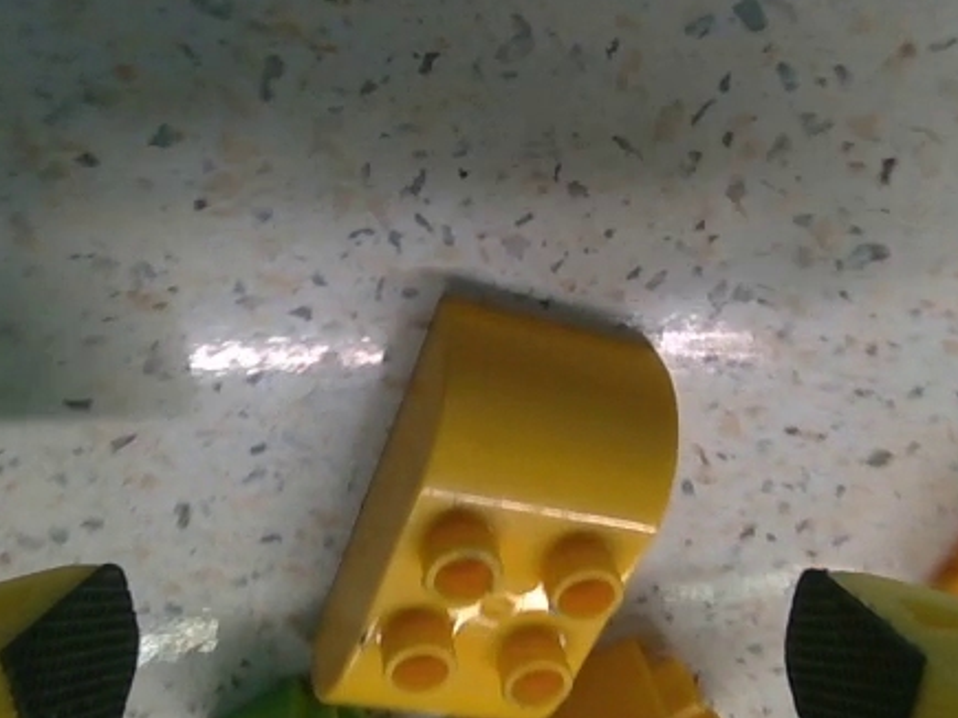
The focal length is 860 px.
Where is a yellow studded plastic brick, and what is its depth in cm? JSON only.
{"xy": [516, 503], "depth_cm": 10.1}
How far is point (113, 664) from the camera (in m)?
0.089
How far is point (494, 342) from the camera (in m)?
0.105
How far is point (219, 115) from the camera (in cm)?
9.4
